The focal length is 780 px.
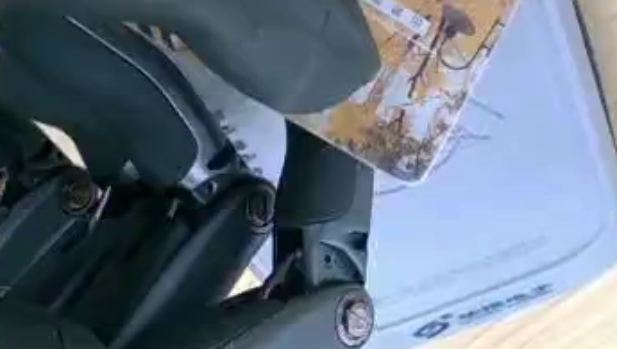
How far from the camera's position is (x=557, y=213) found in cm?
19.9

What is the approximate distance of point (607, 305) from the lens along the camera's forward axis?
24.0cm

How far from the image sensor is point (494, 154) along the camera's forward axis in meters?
0.19

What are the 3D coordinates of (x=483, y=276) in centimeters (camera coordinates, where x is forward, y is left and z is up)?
(20.9, -4.7, -2.7)

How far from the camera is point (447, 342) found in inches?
9.69

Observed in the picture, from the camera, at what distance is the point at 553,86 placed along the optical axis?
17.9cm

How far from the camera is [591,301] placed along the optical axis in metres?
0.24

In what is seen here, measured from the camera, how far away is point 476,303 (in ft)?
0.71

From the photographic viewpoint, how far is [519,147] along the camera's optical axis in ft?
0.61

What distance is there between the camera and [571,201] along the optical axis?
19.7 cm
